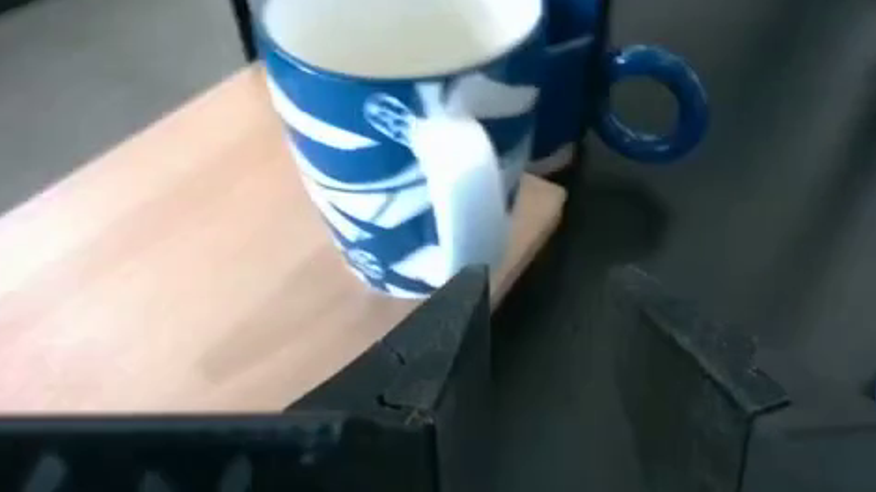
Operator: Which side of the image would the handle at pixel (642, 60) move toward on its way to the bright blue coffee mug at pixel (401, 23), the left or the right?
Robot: left
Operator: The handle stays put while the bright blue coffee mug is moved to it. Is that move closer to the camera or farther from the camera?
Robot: farther
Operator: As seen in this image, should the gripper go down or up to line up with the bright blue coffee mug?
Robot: up
